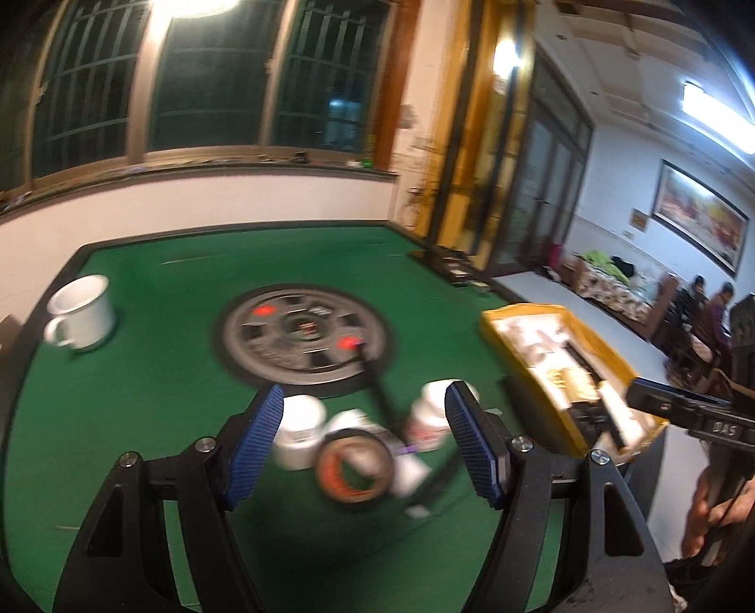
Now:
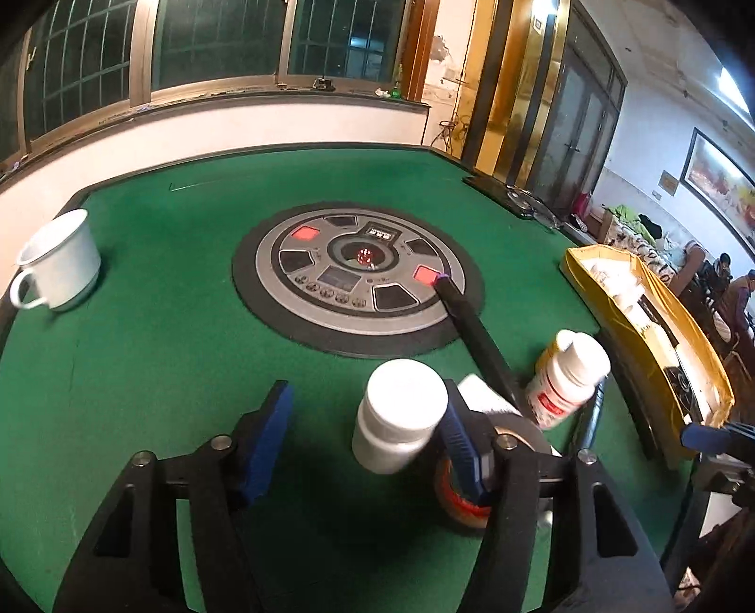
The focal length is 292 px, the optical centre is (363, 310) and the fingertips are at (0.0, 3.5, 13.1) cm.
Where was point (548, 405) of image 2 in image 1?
[418, 432]
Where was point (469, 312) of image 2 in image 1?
[378, 368]
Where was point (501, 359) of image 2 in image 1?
[393, 401]
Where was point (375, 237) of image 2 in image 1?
[315, 313]
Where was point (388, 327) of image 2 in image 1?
[312, 379]
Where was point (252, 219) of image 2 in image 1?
[225, 296]
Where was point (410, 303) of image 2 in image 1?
[332, 363]
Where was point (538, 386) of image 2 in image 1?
[412, 419]
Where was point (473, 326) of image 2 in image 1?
[378, 378]
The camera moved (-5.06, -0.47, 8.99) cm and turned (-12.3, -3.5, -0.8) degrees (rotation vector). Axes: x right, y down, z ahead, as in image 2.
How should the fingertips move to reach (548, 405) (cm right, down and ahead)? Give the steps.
In image 1: (418, 432)
Lens distortion: too large to triangulate
Estimated depth ≈ 13.9 cm
Right of the camera ≈ 10.8 cm
Down from the camera ≈ 5.6 cm
Offset = (right, down, depth) - fingertips = (10.8, 5.6, 13.9) - (0.0, 3.5, 13.1) = (10.8, 2.1, 0.8) cm
Would closing now pinch that exact spot? no
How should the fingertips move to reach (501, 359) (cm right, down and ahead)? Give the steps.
In image 1: (393, 401)
Lens distortion: too large to triangulate
Estimated depth ≈ 17.9 cm
Right of the camera ≈ 9.3 cm
Down from the camera ≈ 3.3 cm
Offset = (right, down, depth) - fingertips = (9.3, 3.3, 17.9) - (0.0, 3.5, 13.1) = (9.3, -0.2, 4.8) cm
Would closing now pinch that exact spot? no
